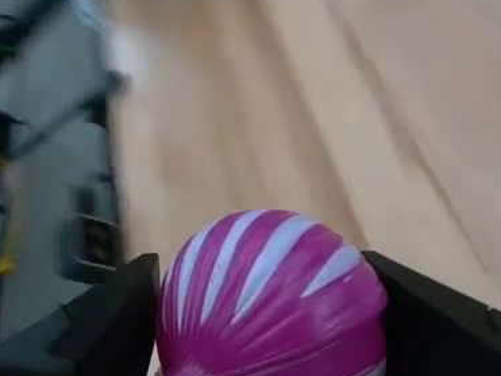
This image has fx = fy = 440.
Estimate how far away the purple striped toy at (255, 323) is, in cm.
8.5
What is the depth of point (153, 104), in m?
0.412
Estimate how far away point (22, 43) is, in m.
0.674
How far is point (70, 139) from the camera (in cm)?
48.2
